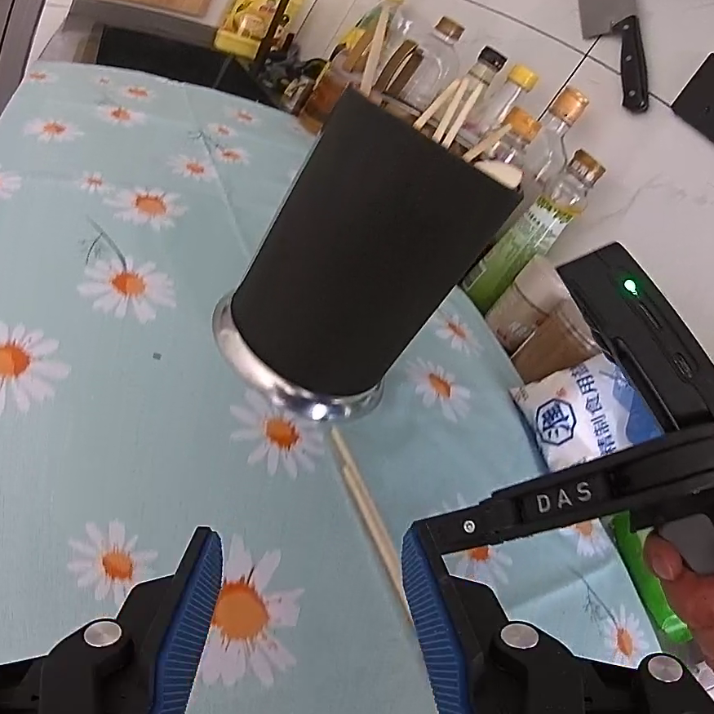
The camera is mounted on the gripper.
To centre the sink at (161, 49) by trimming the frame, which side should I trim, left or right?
right
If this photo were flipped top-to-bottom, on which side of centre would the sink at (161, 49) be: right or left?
left
